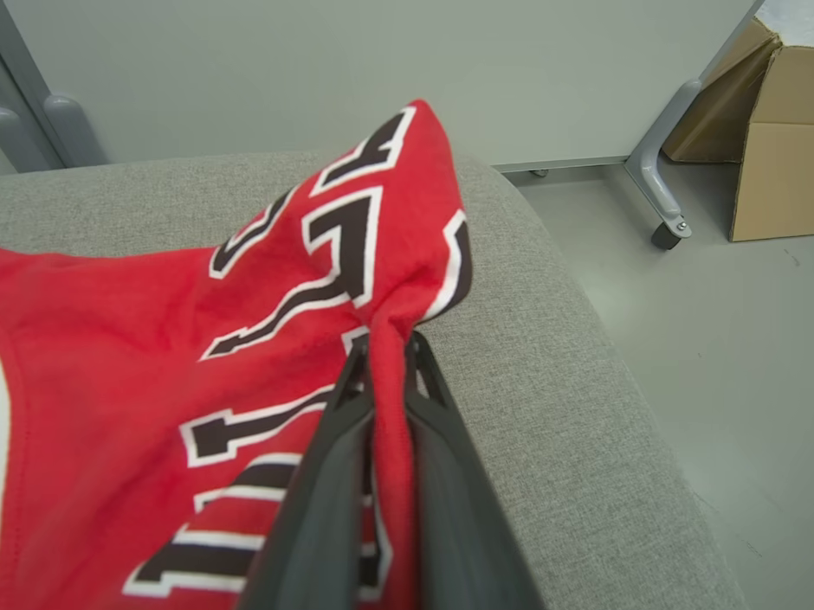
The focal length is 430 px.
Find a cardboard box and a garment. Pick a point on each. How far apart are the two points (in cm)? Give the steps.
Cardboard box: pixel (791, 115), depth: about 81.1 cm
Garment: pixel (106, 386), depth: about 17.9 cm
Gap across the image: about 103.4 cm
Depth gap = 81.1 - 17.9 = 63.2 cm
Distance = sqrt(gap across the image^2 + depth gap^2) = sqrt(103.4^2 + 63.2^2) = 121.2 cm
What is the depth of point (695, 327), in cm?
75.3
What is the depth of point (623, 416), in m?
0.23
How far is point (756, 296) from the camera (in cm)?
79.6
